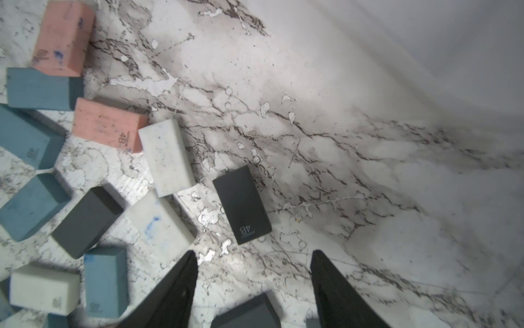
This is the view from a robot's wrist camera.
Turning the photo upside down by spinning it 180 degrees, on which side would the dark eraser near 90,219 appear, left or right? right
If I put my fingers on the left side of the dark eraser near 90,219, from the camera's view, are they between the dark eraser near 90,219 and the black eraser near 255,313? no
